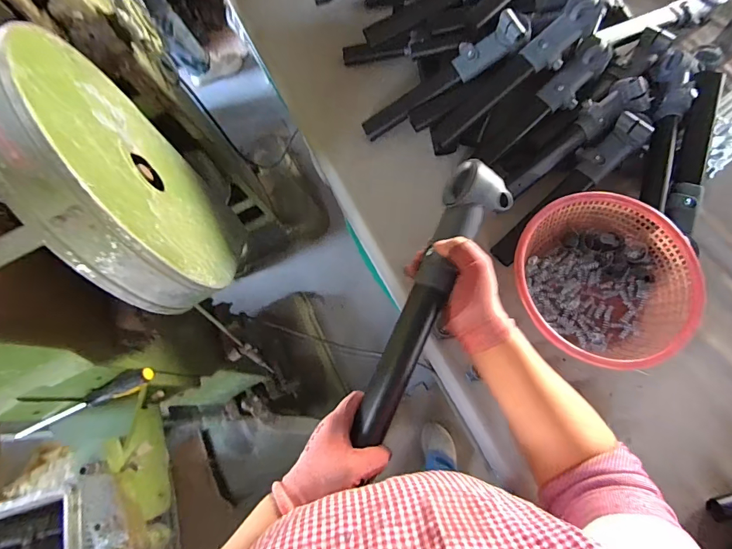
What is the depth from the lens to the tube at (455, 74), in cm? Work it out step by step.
Opposite edges: (370, 140), (525, 17)
Actual size across the view: about 41.6 cm
Size in pixels = sqrt((525 - 370)^2 + (140 - 17)^2) = 198 px
Focal length: about 380 px
Distance from the camera = focal length * actual size / size in pixels = 380 * 41.6 / 198 = 79.8 cm
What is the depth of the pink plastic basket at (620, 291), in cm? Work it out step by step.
Opposite edges: (515, 280), (704, 280)
Actual size across the view: about 33.6 cm
Size in pixels = 704 - 515 = 189 px
Distance from the camera = focal length * actual size / size in pixels = 380 * 33.6 / 189 = 67.6 cm
